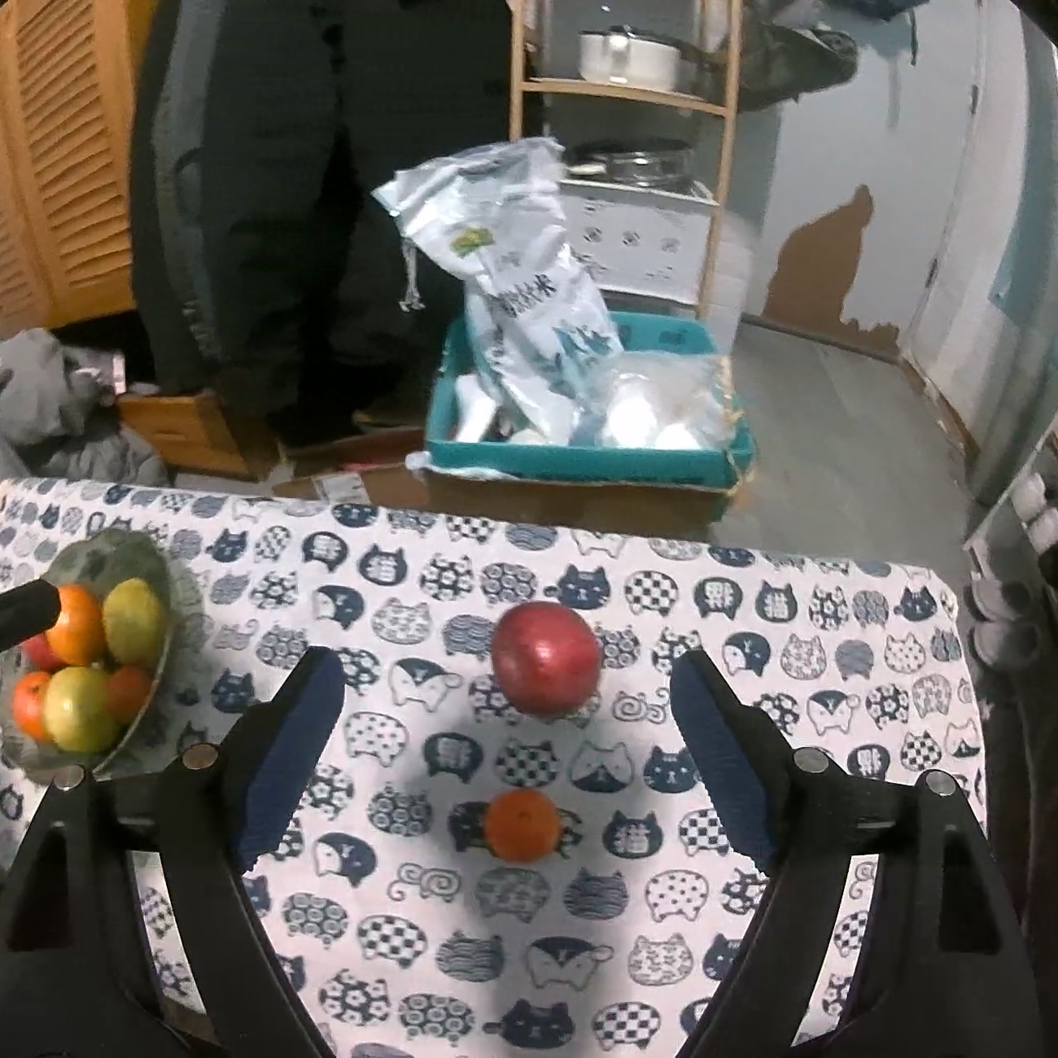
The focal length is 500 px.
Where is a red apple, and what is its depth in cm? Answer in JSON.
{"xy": [544, 648], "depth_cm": 28.5}
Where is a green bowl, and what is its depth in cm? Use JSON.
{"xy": [115, 556], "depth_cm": 39.1}
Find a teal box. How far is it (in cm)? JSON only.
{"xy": [644, 332], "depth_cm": 65.2}
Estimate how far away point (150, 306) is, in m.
0.538
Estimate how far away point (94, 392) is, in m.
0.718
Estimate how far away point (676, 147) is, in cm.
59.0
